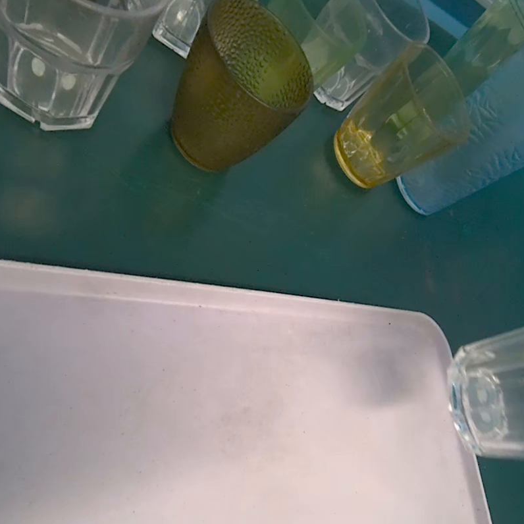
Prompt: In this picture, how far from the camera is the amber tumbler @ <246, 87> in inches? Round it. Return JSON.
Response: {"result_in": 9}

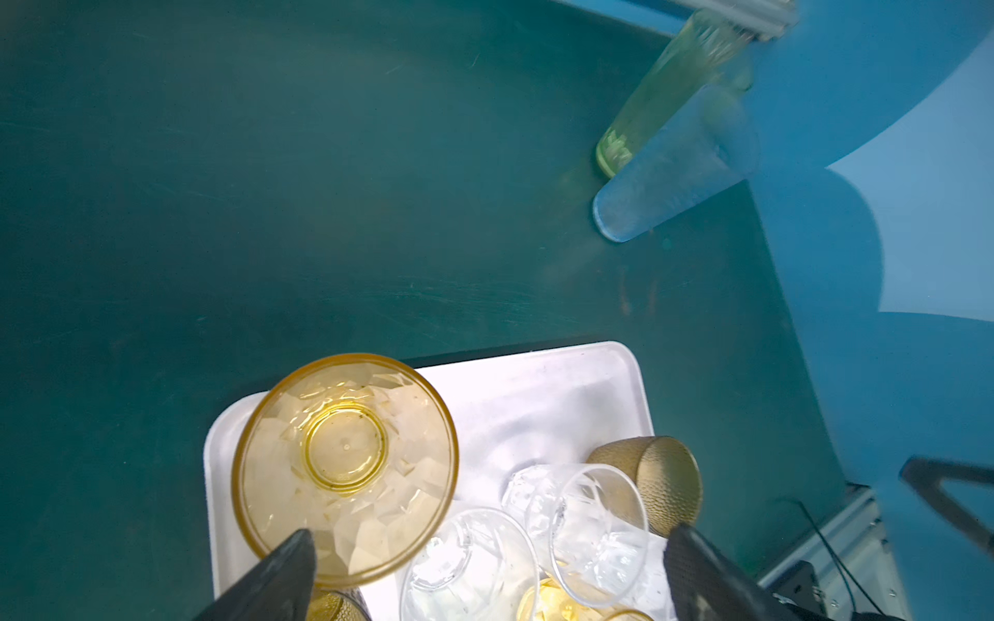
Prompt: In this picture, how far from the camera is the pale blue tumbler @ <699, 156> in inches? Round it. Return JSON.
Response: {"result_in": 12}

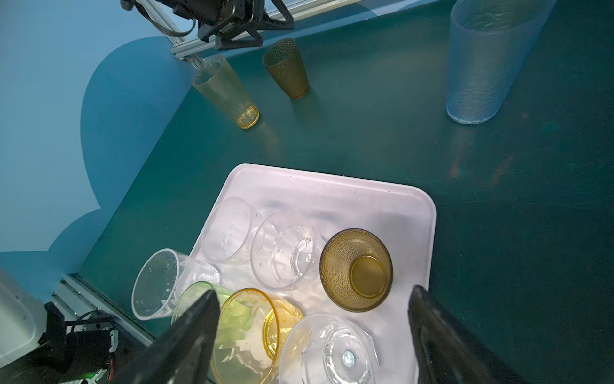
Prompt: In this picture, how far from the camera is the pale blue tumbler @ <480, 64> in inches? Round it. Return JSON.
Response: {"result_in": 10}

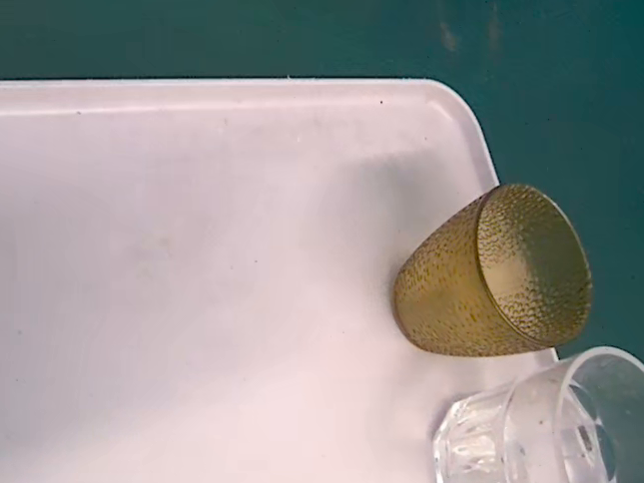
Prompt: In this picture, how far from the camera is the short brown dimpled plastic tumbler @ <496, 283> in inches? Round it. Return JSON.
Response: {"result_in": 12}

